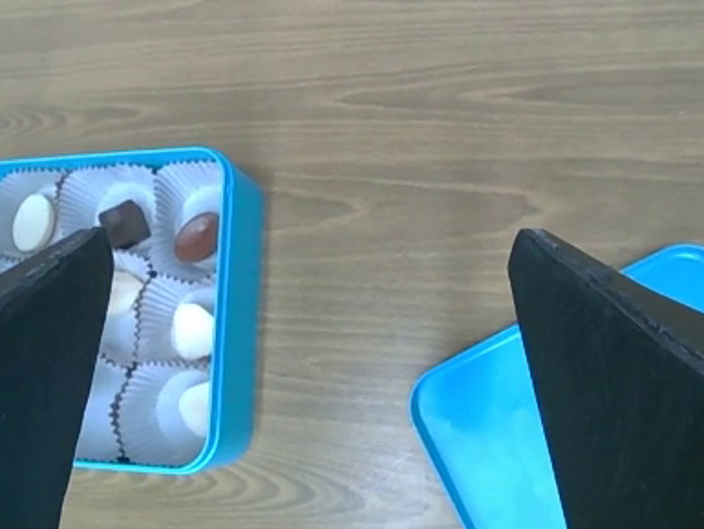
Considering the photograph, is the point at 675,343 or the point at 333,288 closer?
the point at 675,343

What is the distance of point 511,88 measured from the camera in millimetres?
435

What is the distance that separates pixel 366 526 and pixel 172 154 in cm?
24.3

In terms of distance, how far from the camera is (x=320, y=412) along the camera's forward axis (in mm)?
426

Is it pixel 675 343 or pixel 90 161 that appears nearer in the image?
pixel 675 343

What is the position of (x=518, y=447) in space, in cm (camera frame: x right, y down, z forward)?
(8.9, 9.8, 39.6)

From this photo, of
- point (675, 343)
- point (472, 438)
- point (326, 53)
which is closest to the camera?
point (675, 343)

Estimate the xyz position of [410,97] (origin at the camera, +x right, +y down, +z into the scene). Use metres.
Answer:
(0.036, -0.105, 0.449)

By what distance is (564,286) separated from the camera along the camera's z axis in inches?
4.87

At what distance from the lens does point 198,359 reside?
1.399 feet

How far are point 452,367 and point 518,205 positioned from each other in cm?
10.1

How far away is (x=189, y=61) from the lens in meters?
0.490

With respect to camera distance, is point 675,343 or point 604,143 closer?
point 675,343

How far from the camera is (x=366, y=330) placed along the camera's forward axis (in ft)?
1.407

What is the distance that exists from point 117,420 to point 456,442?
19.7 centimetres

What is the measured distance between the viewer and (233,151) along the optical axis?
0.470 metres

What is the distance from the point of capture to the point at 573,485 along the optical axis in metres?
0.124

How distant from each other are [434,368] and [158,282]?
17.3 cm

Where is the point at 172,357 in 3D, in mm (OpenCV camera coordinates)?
(-109, 56, 430)

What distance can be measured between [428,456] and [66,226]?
10.83 inches

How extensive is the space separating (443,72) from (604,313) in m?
0.362

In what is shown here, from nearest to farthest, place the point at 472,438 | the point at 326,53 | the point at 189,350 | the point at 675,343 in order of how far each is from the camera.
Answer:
the point at 675,343 → the point at 472,438 → the point at 189,350 → the point at 326,53

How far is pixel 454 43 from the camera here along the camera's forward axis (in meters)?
0.449
